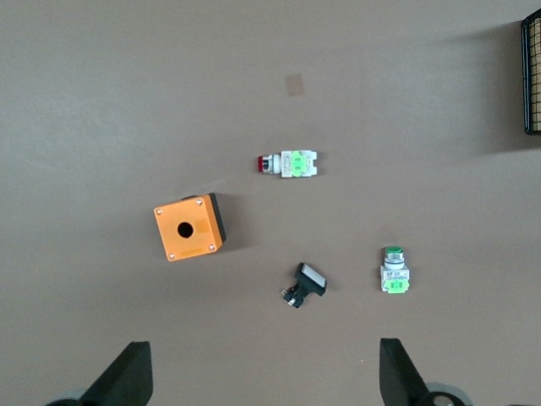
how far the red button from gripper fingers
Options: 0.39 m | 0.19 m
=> 0.39 m
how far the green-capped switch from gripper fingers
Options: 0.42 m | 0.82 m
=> 0.42 m
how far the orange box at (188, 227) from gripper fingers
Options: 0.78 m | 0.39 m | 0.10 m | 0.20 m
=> 0.39 m
